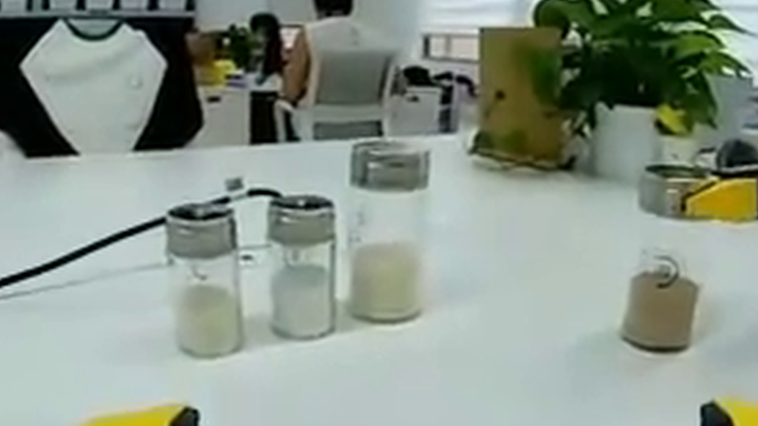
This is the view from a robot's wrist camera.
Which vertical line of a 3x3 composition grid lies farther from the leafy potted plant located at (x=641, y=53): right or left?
Left
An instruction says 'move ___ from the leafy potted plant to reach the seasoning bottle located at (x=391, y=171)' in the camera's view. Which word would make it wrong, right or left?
Right
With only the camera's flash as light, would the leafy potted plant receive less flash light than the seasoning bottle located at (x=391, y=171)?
Yes
